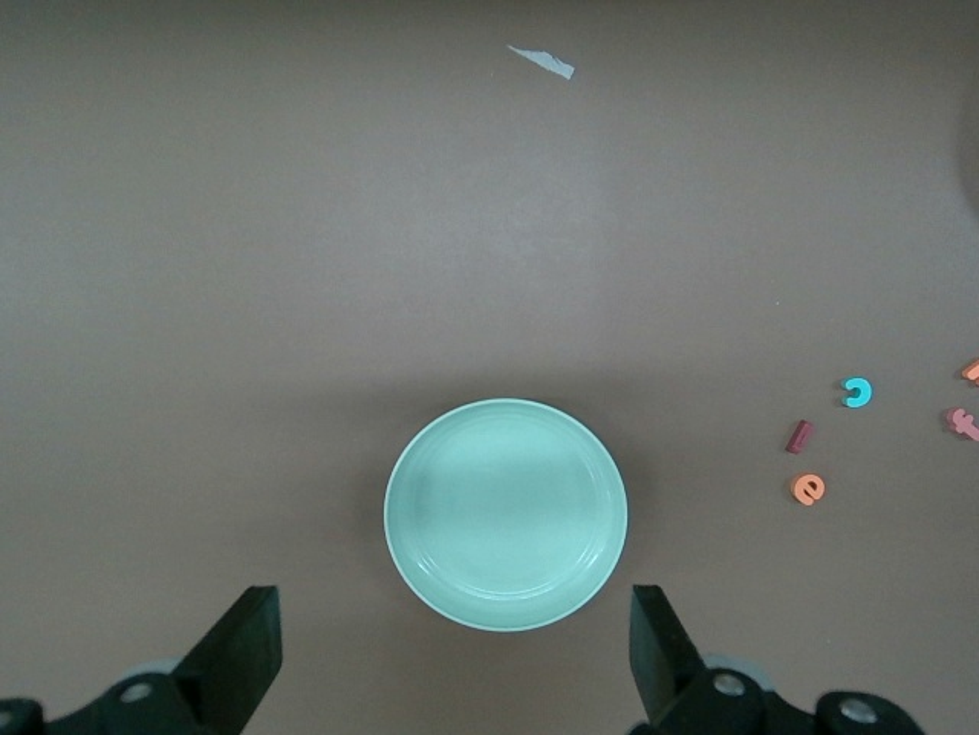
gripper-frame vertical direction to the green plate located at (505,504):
down
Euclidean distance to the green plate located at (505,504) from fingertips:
13.3 in
